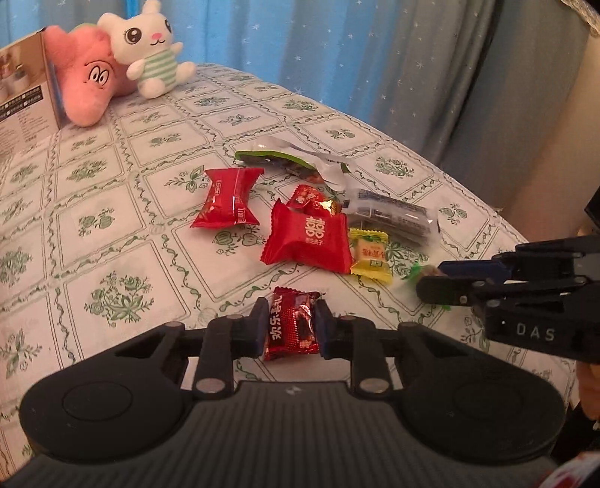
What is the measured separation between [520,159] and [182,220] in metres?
1.223

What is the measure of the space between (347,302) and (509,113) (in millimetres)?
1078

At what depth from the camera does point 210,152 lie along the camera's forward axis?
28.5 cm

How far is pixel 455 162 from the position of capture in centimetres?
104.9

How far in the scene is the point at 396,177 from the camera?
0.296 meters

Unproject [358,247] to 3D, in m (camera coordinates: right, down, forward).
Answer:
(0.050, 0.008, 0.206)

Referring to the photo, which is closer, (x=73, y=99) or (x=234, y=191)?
(x=234, y=191)

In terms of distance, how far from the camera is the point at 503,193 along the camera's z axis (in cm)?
95.5

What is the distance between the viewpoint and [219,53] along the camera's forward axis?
61.7cm

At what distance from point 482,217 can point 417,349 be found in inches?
10.66

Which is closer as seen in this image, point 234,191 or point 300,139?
point 234,191

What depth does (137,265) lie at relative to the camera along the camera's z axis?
182 millimetres

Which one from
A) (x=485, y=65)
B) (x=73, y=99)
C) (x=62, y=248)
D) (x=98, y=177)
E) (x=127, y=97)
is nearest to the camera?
(x=62, y=248)

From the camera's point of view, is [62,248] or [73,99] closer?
[62,248]

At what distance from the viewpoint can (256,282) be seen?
0.187m

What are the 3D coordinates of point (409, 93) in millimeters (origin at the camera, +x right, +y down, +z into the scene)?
(452, -556, 911)

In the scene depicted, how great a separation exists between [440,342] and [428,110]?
112.6 centimetres

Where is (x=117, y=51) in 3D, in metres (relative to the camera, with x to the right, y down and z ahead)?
(-0.274, -0.291, 0.299)

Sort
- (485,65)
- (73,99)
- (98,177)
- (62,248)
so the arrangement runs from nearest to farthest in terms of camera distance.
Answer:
(62,248) → (98,177) → (73,99) → (485,65)

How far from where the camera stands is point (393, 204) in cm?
22.6

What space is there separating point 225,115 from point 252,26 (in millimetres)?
471

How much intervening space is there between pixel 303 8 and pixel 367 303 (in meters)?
0.796

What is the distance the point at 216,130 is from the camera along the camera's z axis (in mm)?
317
